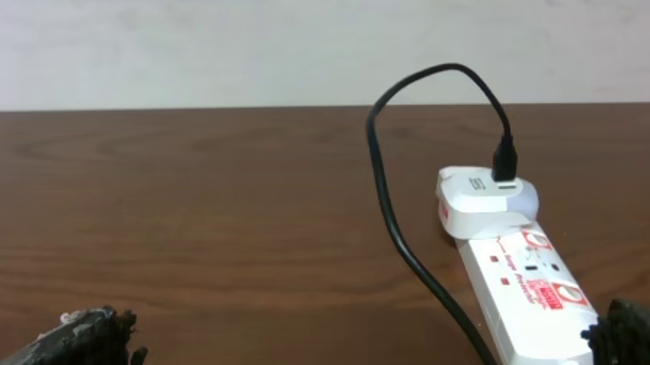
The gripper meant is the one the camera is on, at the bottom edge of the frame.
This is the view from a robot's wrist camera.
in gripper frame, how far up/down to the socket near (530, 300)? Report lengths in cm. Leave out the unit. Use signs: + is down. 12.2
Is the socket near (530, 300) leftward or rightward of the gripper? right
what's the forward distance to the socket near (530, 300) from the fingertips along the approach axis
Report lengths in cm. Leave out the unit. 16.6
